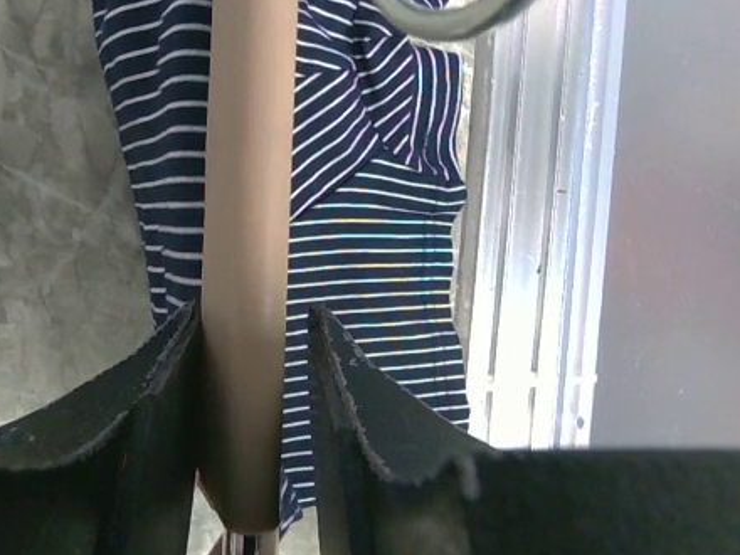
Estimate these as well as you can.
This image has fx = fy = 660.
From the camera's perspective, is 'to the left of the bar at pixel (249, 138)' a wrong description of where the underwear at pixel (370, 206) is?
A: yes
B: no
A
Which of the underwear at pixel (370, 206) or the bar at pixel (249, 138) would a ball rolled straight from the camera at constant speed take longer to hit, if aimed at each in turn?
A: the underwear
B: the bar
A
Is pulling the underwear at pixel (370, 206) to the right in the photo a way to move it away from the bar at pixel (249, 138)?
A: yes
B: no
A
